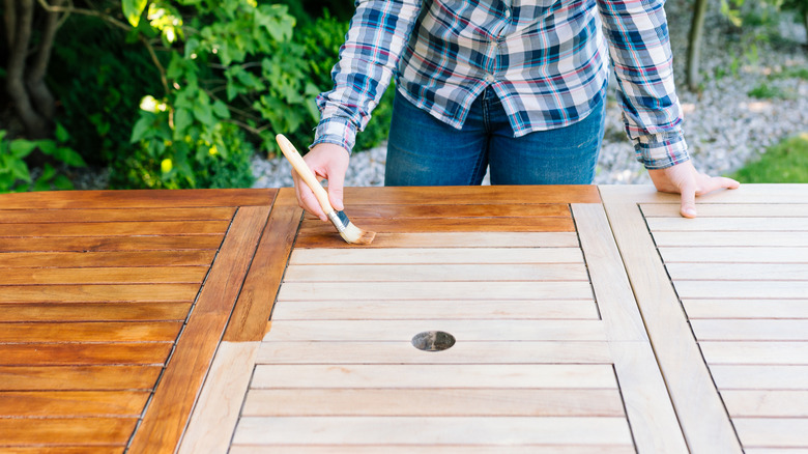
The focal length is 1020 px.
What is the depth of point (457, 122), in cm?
181.6
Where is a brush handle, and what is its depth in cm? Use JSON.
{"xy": [305, 172], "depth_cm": 152.4}
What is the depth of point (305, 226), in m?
1.639
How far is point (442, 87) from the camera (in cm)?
180.0
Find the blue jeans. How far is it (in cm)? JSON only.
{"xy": [488, 147], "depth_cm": 190.5}
